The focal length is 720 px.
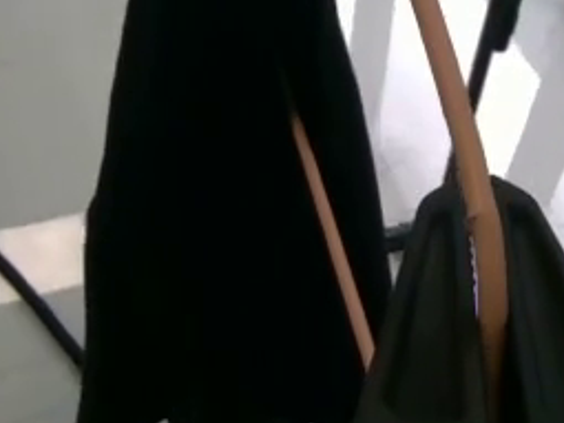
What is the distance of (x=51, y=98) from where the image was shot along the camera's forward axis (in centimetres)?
155.5

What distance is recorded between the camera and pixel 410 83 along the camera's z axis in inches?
65.52

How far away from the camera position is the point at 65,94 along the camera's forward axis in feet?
5.13

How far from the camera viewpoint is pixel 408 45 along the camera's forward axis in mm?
1737

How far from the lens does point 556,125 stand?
1590 millimetres

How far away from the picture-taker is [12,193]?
1.40 meters

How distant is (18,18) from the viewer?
169.2 centimetres
